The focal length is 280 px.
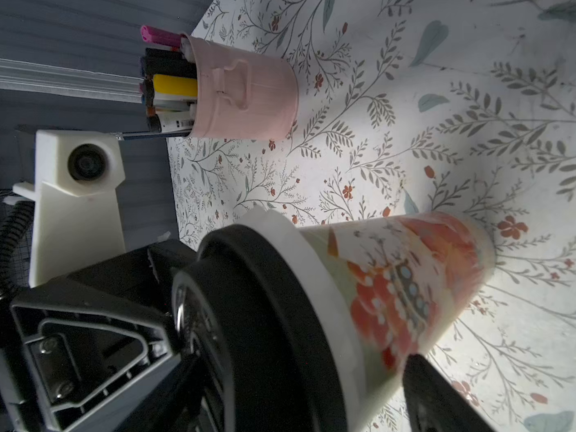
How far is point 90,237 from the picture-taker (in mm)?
168

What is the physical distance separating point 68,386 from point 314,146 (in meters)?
0.264

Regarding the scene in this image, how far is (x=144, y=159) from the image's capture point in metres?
0.784

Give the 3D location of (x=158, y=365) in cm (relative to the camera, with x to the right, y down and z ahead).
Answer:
(-5.1, 5.5, 11.4)

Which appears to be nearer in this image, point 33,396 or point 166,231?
point 33,396

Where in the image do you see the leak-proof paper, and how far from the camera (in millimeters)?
(309,262), 83 millimeters

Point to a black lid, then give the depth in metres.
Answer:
[268,335], 0.074 metres

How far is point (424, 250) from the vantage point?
12.2 centimetres

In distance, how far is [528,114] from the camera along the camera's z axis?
155mm

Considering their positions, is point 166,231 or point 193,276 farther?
point 166,231

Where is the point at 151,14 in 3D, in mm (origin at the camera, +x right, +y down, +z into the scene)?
(-229, -320, 486)

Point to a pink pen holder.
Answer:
(243, 97)

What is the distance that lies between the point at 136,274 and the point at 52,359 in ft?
0.176

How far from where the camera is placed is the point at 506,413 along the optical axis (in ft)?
0.599

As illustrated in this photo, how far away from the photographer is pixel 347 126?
0.269 m

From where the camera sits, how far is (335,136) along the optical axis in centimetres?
28.4

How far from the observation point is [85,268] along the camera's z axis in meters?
0.163

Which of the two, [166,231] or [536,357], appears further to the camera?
[166,231]

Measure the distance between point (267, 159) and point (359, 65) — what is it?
180mm

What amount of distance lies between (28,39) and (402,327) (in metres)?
0.739
